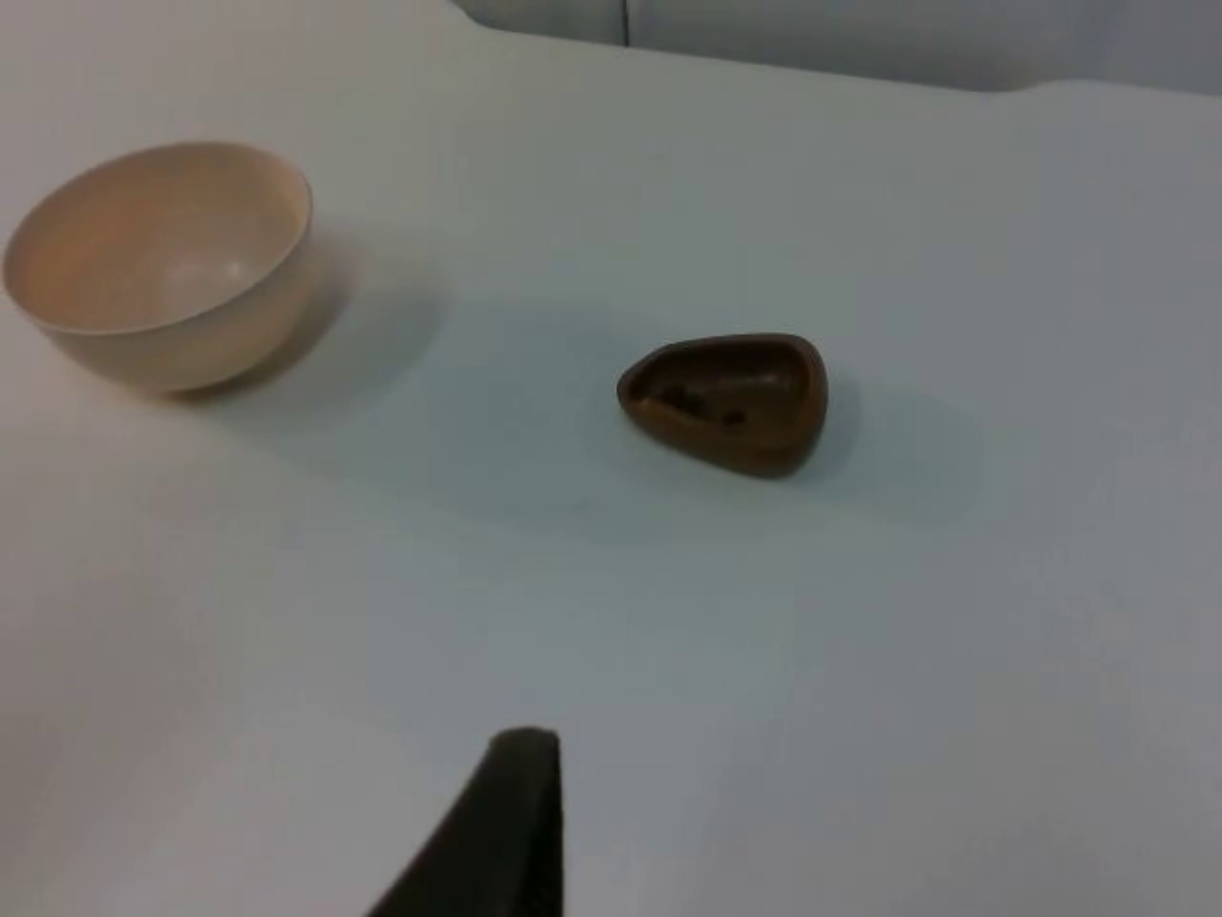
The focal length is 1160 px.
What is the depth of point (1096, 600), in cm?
45.6
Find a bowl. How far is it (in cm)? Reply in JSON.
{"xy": [161, 262], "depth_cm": 61.3}
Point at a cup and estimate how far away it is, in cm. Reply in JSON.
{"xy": [726, 402], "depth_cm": 53.3}
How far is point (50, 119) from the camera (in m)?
0.75
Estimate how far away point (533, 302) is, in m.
0.60
